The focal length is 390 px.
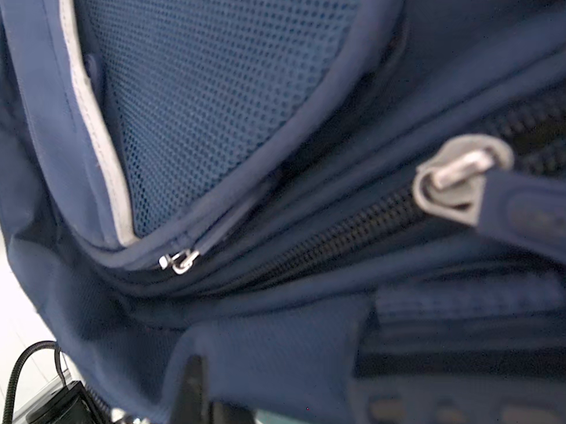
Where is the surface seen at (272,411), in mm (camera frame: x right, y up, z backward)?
(-3, -36, -83)

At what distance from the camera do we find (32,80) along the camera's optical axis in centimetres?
12.1

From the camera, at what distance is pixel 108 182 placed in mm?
106

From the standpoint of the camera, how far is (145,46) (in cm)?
9.5

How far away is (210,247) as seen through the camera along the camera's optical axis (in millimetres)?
104

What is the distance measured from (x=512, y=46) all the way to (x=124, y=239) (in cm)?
9.5

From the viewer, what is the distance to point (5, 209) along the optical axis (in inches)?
6.03

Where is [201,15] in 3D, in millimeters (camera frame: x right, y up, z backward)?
(-19, 43, -84)

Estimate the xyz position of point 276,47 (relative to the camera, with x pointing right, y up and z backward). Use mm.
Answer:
(-2, 30, -75)

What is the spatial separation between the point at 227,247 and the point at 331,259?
27 mm

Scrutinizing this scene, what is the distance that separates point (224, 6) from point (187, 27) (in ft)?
0.04

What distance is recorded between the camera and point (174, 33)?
9.0 centimetres

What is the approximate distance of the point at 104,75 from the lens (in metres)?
0.11

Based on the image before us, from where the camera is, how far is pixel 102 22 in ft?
0.34

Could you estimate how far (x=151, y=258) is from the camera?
107mm
